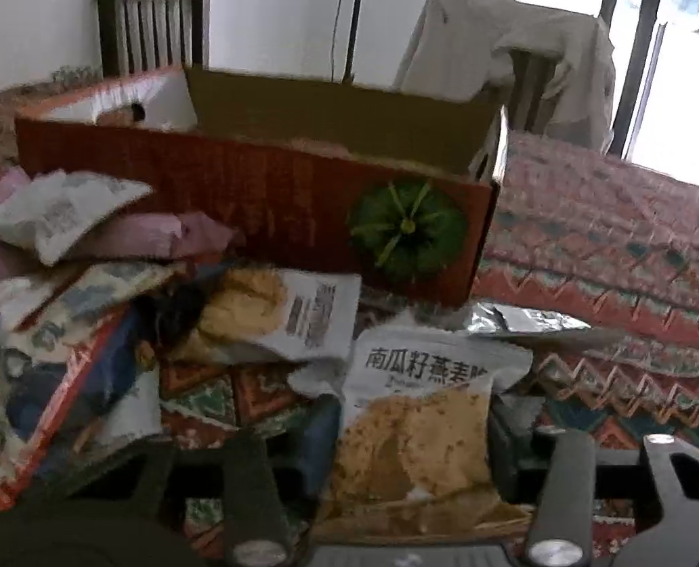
camera-nearest of the spot at pixel column 315, row 185 and the spot at pixel column 17, row 70	the spot at pixel column 315, row 185
depth reading for the spot at pixel column 173, row 180	269 mm
farther of the spot at pixel column 190, row 403 and the spot at pixel column 659, row 359	the spot at pixel column 659, row 359
the spot at pixel column 32, row 407 / the spot at pixel column 17, row 70 distance	873 mm
the spot at pixel column 156, row 306 z distance from camera	198 mm
the spot at pixel column 32, row 407 distance to camera	134 mm
direct distance the spot at pixel column 173, row 180–the spot at pixel column 156, row 306	99 mm
